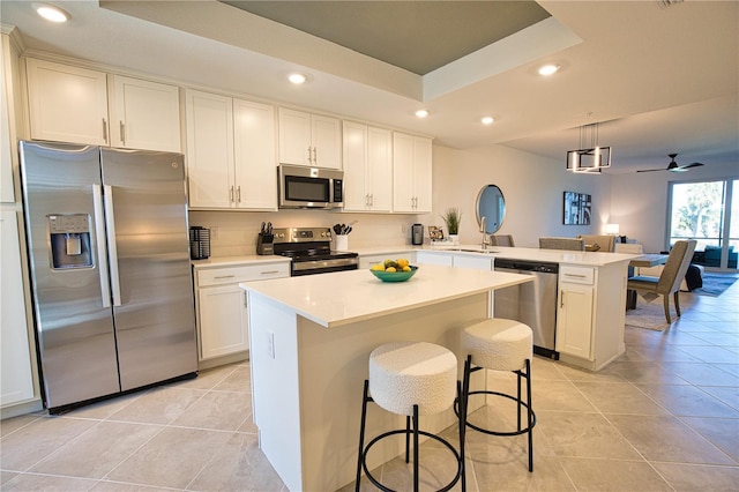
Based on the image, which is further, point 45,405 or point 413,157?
point 413,157

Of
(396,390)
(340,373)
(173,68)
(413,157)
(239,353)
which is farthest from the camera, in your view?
(413,157)

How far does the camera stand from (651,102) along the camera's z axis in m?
3.21

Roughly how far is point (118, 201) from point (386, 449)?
2.33 metres

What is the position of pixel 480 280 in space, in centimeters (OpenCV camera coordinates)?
(65, 20, 195)

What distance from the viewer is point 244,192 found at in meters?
3.16

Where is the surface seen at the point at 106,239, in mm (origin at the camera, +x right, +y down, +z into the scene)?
(-1771, -43, 2264)

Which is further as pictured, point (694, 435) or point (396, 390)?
point (694, 435)

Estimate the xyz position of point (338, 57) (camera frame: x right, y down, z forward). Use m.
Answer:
(-0.25, -1.52, 2.70)

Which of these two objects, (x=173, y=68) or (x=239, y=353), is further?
(x=239, y=353)

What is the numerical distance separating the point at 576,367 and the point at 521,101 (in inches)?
97.5

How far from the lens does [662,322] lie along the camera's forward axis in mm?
4109

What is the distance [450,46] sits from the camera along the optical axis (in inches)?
106

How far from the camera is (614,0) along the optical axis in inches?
70.2

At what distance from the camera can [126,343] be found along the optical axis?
2.38 meters

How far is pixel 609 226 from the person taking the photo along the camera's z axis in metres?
9.02

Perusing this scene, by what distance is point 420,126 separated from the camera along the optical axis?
4113mm

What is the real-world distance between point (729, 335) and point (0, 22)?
6.69 m

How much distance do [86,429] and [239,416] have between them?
0.90 m

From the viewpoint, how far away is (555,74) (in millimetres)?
2646

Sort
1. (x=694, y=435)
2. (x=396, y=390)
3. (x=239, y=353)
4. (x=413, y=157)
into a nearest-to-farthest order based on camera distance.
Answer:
1. (x=396, y=390)
2. (x=694, y=435)
3. (x=239, y=353)
4. (x=413, y=157)

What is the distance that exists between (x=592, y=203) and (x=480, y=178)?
512cm

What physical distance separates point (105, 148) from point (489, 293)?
2.76 metres
